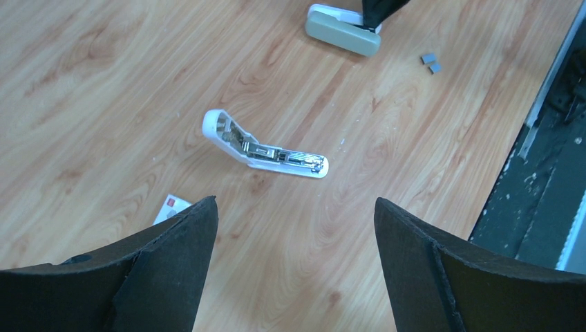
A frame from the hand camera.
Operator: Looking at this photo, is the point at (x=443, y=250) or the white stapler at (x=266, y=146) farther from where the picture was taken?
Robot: the white stapler at (x=266, y=146)
